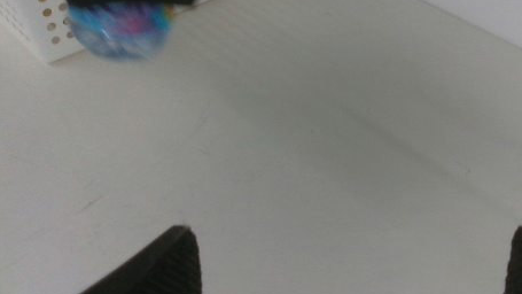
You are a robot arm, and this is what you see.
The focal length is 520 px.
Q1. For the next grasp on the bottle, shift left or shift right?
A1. Left

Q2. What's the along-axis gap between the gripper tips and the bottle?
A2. 19.6 centimetres

